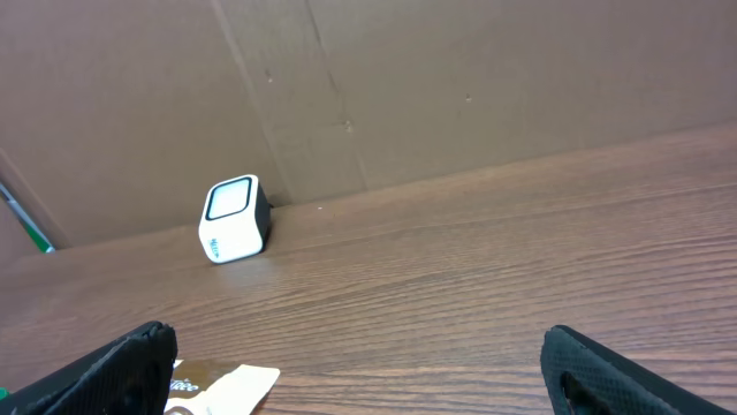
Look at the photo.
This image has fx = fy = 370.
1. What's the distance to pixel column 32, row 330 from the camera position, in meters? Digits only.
0.55
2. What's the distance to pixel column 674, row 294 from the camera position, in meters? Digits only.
0.30
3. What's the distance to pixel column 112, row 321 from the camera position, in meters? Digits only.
0.51
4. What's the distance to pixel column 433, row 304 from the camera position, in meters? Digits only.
0.37
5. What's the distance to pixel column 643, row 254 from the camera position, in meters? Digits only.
0.34
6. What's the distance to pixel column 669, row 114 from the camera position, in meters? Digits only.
0.53
